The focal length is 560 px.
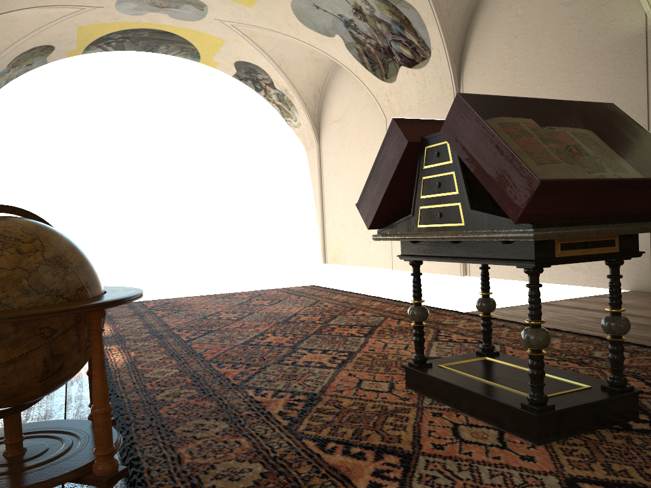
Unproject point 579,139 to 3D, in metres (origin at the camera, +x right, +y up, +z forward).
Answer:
(1.39, 0.64, 3.09)

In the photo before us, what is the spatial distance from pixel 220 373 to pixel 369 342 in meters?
1.75

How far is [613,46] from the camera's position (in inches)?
361

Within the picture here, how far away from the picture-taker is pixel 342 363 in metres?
5.11

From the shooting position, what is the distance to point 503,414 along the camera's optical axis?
10.7 feet

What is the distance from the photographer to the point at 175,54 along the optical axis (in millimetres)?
19261

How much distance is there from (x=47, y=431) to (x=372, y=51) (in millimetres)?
13123

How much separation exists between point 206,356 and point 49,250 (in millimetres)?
3318

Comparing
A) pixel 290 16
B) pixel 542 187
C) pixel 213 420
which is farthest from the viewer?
pixel 290 16

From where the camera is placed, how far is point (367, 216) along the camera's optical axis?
13.7 feet

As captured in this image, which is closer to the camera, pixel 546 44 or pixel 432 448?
pixel 432 448

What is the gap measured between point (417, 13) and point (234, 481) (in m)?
11.7

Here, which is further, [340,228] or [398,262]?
[340,228]

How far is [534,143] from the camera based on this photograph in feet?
9.55

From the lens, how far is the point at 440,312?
7.71 metres

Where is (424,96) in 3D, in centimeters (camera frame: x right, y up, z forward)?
(243, 389, 1379)

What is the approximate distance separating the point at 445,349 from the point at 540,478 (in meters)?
2.79

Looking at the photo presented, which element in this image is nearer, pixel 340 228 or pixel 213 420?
pixel 213 420

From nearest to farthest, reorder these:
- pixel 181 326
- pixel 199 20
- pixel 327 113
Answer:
pixel 181 326 → pixel 199 20 → pixel 327 113

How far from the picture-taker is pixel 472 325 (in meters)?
6.70

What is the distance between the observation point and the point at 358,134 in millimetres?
17310

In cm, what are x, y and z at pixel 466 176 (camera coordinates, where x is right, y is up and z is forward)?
(82, 46, 330)

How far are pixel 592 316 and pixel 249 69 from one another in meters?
15.1
